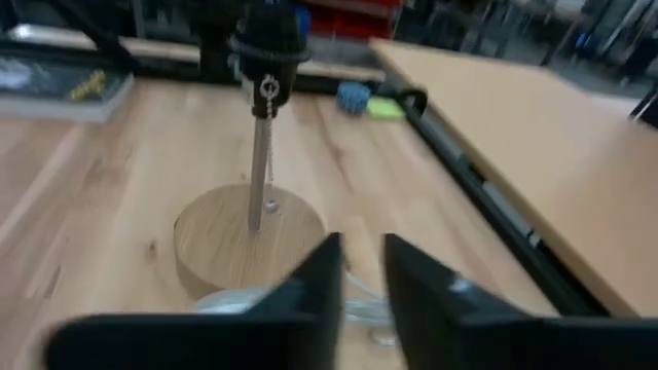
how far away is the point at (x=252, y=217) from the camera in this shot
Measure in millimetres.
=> 300
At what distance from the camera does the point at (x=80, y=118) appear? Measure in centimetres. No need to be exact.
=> 44
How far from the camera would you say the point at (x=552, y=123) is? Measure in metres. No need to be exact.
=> 0.78
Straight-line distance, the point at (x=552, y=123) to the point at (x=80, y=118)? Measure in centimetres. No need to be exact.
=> 93
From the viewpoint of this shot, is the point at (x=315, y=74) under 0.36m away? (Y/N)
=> N
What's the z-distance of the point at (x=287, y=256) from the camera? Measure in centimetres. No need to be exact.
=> 30
